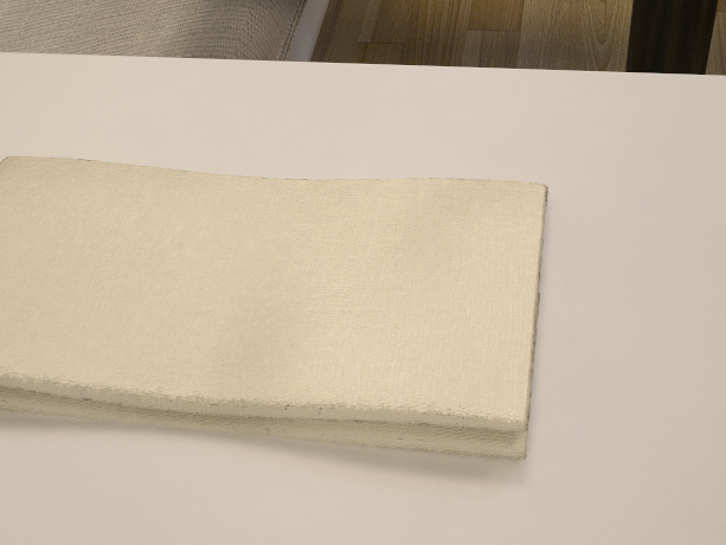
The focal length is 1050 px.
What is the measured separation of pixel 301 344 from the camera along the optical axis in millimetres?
428

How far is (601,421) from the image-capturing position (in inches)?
16.2

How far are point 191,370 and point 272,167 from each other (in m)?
0.13

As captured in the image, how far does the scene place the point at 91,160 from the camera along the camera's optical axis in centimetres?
53

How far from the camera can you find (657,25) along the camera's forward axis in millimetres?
1244

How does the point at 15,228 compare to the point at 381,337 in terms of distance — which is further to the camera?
the point at 15,228

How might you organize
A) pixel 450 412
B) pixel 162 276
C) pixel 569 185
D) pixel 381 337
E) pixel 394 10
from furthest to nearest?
pixel 394 10 → pixel 569 185 → pixel 162 276 → pixel 381 337 → pixel 450 412

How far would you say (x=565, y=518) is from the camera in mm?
387

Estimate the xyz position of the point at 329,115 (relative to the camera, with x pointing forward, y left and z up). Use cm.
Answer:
(54, 2, 8)

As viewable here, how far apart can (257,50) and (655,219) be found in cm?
62

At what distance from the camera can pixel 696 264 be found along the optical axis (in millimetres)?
456

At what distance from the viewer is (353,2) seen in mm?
1888

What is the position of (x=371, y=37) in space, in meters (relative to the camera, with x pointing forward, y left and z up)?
(1.82, -0.01, 0.41)

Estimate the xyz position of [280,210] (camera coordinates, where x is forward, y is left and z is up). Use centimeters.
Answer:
(49, 4, 3)

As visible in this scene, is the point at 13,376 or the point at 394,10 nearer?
the point at 13,376

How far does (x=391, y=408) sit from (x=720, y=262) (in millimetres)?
165

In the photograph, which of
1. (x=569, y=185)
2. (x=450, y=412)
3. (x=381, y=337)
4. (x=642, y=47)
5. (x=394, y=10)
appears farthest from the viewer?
(x=394, y=10)

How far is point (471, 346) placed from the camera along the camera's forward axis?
0.41 meters

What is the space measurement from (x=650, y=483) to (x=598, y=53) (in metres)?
1.43

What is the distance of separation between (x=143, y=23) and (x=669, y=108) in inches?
26.7

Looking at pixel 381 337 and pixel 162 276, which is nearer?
pixel 381 337

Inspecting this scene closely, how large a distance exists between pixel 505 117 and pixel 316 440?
20 centimetres

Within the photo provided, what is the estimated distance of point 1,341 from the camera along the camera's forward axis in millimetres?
438
